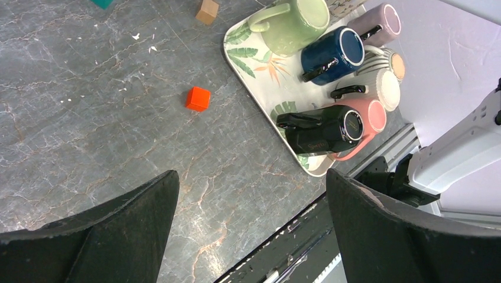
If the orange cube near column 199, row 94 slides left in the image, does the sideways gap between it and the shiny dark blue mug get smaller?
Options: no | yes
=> no
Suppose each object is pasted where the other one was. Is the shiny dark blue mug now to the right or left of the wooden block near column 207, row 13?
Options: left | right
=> left
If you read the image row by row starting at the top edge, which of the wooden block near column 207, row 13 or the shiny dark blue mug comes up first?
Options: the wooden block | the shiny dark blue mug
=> the wooden block
